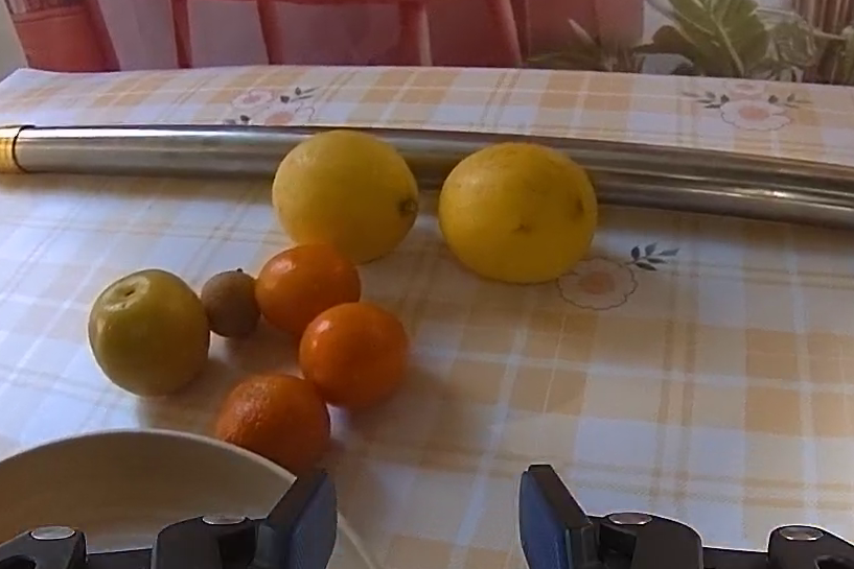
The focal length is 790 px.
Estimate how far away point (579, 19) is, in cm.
71.5
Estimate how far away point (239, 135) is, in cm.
37.9
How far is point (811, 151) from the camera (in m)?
0.357
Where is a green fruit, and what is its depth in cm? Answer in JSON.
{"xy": [146, 327], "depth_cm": 26.6}
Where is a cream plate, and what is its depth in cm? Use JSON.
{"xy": [117, 487], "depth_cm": 23.9}
